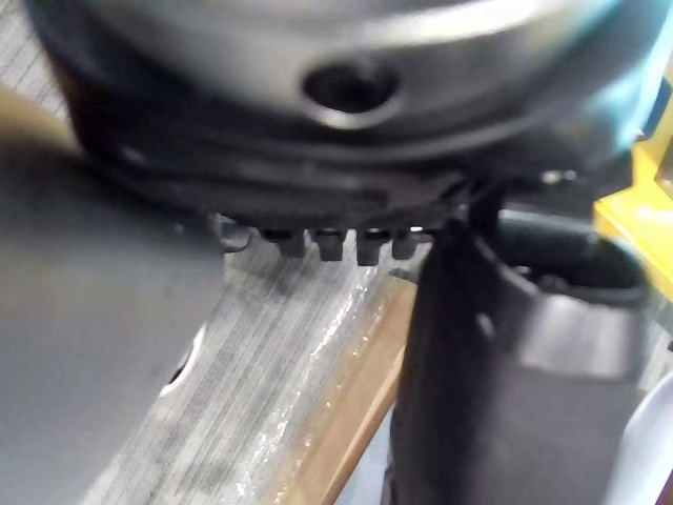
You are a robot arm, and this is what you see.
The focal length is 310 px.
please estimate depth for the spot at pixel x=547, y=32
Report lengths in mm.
Estimated at 38 mm.
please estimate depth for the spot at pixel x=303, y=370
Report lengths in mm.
Estimated at 715 mm.
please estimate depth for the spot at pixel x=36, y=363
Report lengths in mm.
Estimated at 60 mm.
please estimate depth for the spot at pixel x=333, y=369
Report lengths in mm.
Estimated at 665 mm.
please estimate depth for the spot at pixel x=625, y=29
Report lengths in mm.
Estimated at 37 mm.
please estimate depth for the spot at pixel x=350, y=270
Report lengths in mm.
Estimated at 692 mm.
